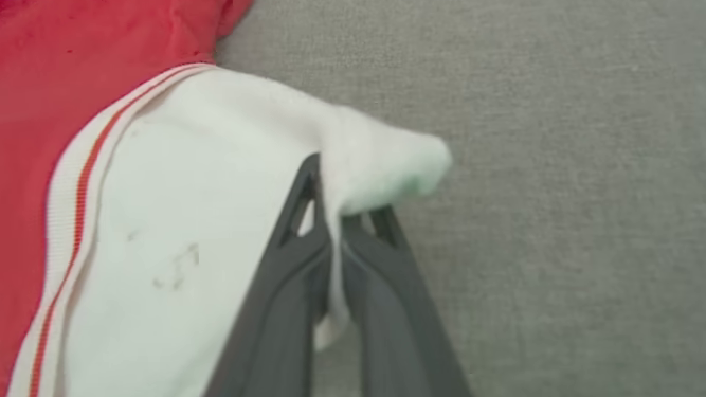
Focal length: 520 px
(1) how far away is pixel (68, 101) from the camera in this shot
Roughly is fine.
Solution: 9in
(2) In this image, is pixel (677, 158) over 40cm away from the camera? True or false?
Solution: False
